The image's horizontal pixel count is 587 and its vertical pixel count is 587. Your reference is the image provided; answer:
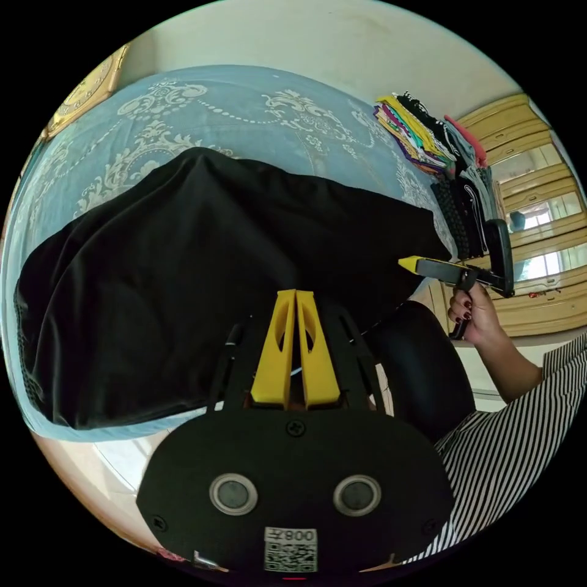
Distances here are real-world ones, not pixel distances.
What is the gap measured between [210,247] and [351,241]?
0.193 metres

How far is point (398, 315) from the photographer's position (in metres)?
0.312

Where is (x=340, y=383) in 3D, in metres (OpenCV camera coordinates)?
(0.018, 0.035, 0.066)

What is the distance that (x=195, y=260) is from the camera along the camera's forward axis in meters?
0.162

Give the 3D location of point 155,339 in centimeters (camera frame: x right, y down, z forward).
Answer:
(-14.6, 4.2, 13.8)

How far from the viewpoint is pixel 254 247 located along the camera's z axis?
18.6 centimetres

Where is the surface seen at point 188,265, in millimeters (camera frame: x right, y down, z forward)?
(-116, -36, 159)

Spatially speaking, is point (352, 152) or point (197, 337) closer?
point (197, 337)

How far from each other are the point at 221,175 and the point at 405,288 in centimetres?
33.7

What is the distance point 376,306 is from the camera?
244mm

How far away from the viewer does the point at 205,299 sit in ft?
0.534

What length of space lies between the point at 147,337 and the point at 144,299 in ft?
0.130

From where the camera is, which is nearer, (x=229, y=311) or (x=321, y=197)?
(x=229, y=311)

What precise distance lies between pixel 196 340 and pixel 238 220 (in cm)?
14.1

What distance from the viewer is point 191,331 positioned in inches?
6.10

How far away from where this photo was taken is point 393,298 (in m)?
0.258

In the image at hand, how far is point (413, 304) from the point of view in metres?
0.314

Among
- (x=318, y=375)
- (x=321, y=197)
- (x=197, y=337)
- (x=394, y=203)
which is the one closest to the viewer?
(x=318, y=375)

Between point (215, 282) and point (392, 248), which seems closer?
point (215, 282)

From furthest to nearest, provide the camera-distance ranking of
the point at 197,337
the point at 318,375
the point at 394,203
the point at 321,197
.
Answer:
the point at 394,203
the point at 321,197
the point at 197,337
the point at 318,375

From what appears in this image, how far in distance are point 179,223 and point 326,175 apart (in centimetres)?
27.1

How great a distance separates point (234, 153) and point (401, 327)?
1.416 feet

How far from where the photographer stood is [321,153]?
11.12 inches
